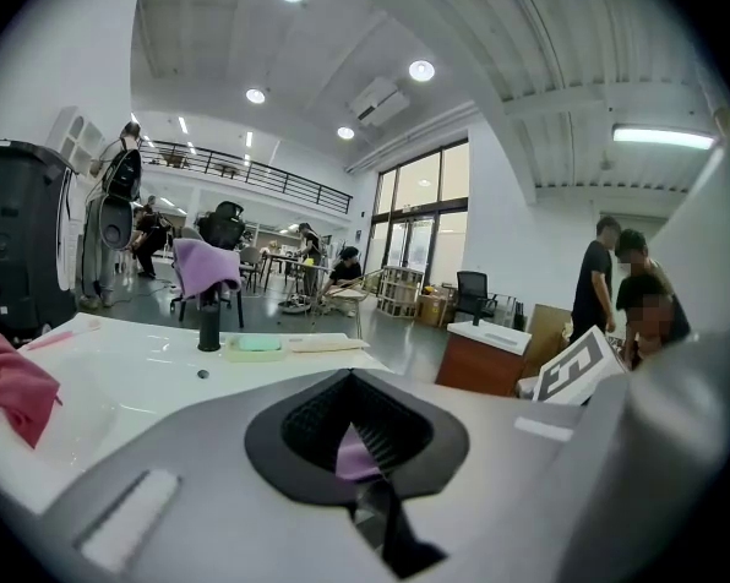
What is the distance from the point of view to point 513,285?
2.741 meters

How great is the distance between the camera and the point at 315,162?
219.88 inches

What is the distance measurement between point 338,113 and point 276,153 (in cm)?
244.8

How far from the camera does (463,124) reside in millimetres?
3180

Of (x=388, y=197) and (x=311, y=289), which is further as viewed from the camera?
(x=388, y=197)

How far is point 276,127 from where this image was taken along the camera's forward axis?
4.201 m

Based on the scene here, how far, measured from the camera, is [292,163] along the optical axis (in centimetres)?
521.7

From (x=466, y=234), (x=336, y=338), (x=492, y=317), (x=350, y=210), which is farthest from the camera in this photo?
(x=350, y=210)

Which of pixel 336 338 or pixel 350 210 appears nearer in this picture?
pixel 336 338

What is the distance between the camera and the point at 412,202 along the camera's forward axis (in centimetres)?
491.9

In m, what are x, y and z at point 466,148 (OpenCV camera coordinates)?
(2.581, -3.461, 3.567)

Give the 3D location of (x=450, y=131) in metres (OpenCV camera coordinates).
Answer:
(2.197, -3.883, 3.461)

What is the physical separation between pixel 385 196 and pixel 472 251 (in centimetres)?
375.0

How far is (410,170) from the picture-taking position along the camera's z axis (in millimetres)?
4972

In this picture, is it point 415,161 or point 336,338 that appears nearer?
point 336,338

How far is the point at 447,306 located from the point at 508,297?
3.500 ft

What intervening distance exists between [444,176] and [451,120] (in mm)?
1444

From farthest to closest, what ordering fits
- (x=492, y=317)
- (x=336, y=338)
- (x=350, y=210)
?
(x=350, y=210) > (x=492, y=317) > (x=336, y=338)

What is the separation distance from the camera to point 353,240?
6446 millimetres

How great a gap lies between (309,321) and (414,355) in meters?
1.223

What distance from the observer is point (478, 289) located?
239.3 centimetres

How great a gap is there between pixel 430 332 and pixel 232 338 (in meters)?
2.822

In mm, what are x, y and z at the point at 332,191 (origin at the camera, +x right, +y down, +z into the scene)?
(-1160, -3690, 6184)
